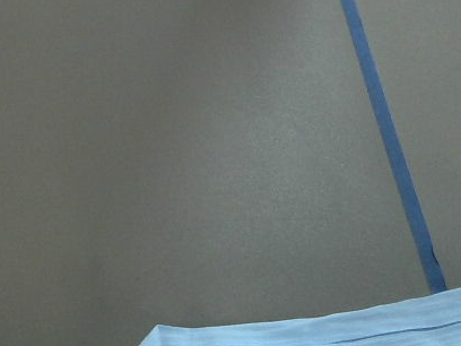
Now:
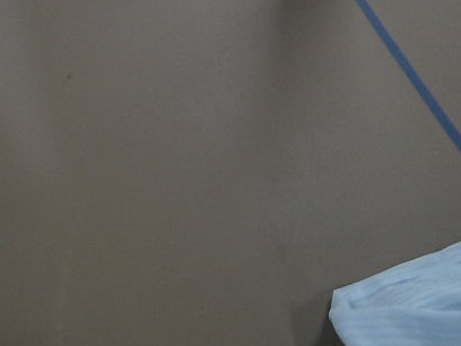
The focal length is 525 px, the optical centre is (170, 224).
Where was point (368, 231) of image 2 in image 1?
[227, 268]
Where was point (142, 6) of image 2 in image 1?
out of view
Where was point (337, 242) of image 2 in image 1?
[176, 274]
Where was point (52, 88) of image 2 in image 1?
out of view
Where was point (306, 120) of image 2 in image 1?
[198, 95]
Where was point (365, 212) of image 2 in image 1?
[232, 239]
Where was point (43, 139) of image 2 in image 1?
out of view
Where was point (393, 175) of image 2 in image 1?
[290, 197]
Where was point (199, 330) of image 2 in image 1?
out of view
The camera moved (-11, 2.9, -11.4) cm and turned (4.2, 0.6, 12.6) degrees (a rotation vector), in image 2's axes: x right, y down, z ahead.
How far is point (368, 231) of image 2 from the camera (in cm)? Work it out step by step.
Match in image 1: (227, 268)
Lens distortion: small
With the camera's turn undone = (227, 268) rotated by (-4.2, -0.6, -12.6) degrees = (234, 294)
Parallax in x = 234 − 368 = -134 px
Pixels from centre = 234 − 170 = 64 px
Depth = (focal length × move right − pixels from centre × move ahead) / parallax = (525 × (-11) − 64 × (-11.4)) / (-134) = (-5775 − (-729.6)) / (-134) = -5045.4 / (-134) = 37.7 cm
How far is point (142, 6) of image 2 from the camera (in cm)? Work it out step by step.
Match in image 1: out of view, so can't triangulate
Depth by eye ≈ 47.0 cm
